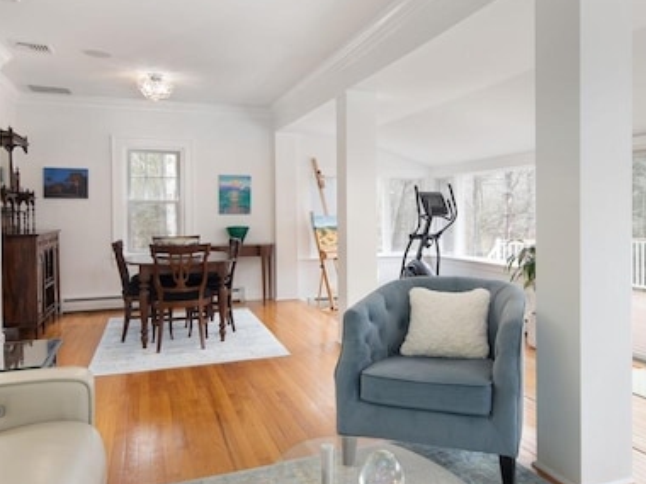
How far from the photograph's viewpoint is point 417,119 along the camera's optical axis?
635 centimetres

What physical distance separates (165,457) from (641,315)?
3.99 m

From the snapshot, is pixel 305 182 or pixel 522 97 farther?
pixel 305 182

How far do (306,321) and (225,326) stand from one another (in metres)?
0.94

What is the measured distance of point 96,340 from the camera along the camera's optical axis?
5.59 m

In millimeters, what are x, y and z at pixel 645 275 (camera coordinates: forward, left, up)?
(4812, -2859, -302)

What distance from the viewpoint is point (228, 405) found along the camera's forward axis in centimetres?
368

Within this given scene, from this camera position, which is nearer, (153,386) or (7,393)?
(7,393)

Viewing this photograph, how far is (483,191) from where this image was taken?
23.9ft

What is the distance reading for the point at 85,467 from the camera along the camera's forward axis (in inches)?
70.3

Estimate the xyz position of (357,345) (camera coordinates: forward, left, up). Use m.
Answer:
(2.70, -0.17, -0.49)

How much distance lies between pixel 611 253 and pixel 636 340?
2.87 m

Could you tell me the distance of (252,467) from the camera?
2756 mm

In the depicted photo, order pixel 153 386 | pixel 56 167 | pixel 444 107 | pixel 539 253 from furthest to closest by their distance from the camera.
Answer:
pixel 56 167
pixel 444 107
pixel 153 386
pixel 539 253

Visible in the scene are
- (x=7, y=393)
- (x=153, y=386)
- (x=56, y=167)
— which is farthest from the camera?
(x=56, y=167)

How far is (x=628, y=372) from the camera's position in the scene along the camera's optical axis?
2.36 m

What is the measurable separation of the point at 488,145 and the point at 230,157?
3.44 metres

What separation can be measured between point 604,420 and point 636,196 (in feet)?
9.60

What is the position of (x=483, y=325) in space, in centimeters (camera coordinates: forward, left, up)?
(284, -82, -42)

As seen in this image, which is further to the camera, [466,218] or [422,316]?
[466,218]

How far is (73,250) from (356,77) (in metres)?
4.46

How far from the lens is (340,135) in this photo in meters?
4.98

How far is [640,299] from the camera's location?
4.81 metres
